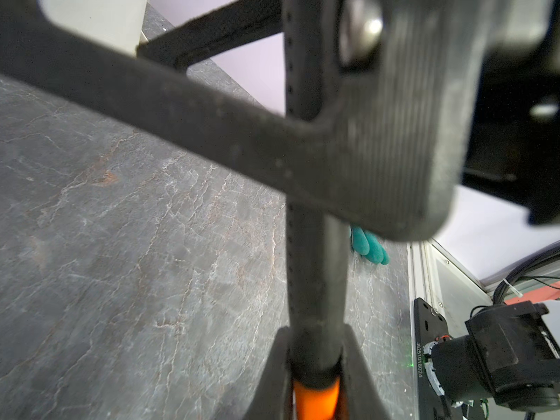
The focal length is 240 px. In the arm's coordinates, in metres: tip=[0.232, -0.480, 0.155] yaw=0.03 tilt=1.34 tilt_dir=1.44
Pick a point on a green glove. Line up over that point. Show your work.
Green glove: at (366, 245)
Going straight down, the gripper lands at: (208, 401)
Offset right in the image ≈ 0.174 m
Offset up in the image ≈ 0.187 m
Image right, in the arm's axes = (cos(yaw), sin(yaw)) = (cos(0.03), sin(0.03)) = (1.000, 0.030)
Image up, in the arm's axes = (-sin(yaw), cos(yaw)) = (-0.030, 1.000)
Move = offset right × image right + offset up × image up = 0.174 × (1.000, 0.030) + 0.187 × (-0.030, 1.000) = (0.168, 0.192) m
Goal = tip + move = (0.232, -0.480) + (0.168, 0.192) = (0.400, -0.288) m
Length of the move = √(0.168² + 0.192²) = 0.255 m
Lined up already (within 0.02 m)? 0.255 ≥ 0.02, so no
